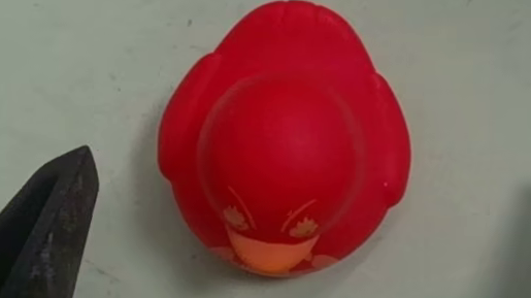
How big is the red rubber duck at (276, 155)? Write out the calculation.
Actual size ≈ 4.5 cm
Edges: (195, 235), (371, 63)
Size in the image = √((371 - 195)² + (235 - 63)²) = 246 px
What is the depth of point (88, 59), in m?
0.14
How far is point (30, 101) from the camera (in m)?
0.14
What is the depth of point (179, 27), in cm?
14.8
